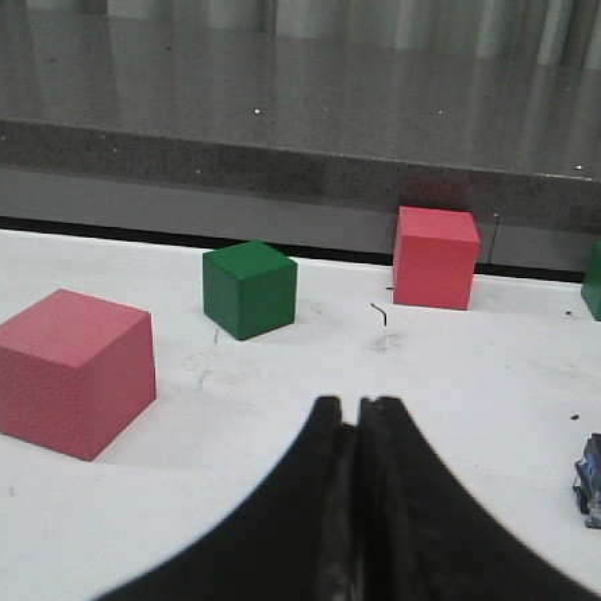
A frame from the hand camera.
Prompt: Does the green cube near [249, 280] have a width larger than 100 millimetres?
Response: Nope.

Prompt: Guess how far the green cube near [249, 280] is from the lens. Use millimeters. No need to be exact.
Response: Looks like 436 millimetres.

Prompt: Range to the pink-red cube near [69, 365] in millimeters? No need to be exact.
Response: That's 313 millimetres.

